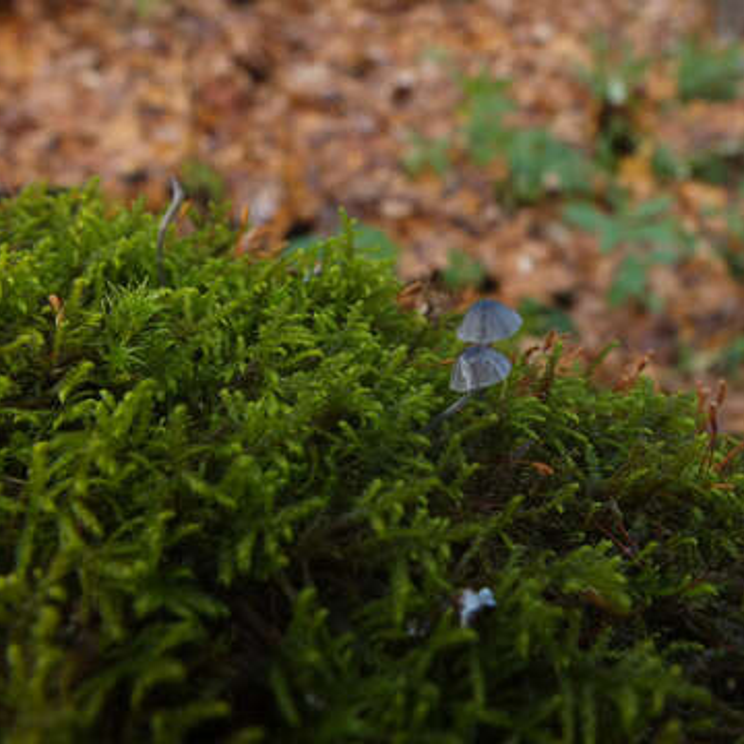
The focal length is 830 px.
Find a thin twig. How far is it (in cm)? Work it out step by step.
Position in the image: (164, 228)
Edges: (160, 284), (176, 180)
Size in pixels = sqrt((176 - 160)^2 + (284 - 180)^2) = 105 px
Physical size ≈ 1.8 cm
Distance = focal length * physical size / size in pixels = 830 * 1.8 / 105 = 14.2 cm
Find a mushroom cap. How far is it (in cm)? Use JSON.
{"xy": [488, 323], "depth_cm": 12.5}
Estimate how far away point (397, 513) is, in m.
0.111
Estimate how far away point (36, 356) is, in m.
0.124
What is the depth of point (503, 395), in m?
0.131
